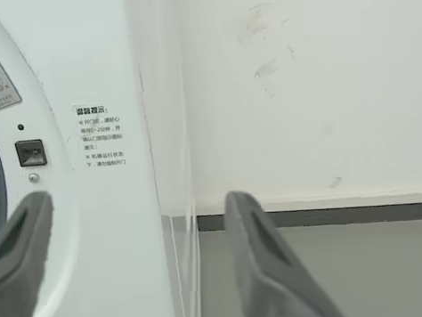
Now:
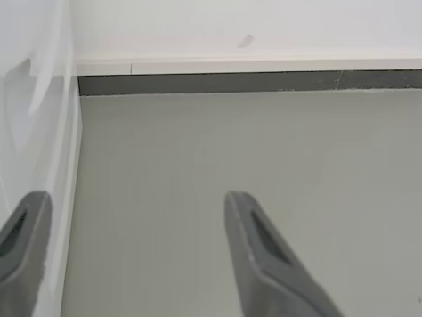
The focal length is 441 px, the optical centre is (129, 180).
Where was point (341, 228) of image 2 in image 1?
out of view
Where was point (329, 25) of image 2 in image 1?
[409, 166]
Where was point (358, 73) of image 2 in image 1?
out of view
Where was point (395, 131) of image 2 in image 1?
out of view
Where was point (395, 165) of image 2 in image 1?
out of view
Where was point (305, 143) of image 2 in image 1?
[403, 269]
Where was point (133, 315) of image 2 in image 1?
out of view
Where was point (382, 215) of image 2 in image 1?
out of view
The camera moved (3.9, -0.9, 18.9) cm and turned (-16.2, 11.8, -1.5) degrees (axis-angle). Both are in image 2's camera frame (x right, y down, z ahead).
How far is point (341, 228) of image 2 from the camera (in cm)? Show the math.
Same point in image 1: out of view, so can't triangulate
Estimated depth ≈ 61.6 cm
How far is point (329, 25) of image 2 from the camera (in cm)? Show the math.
Same point in image 1: (409, 166)
Lens distortion: too large to triangulate
Estimated depth ≈ 77.5 cm
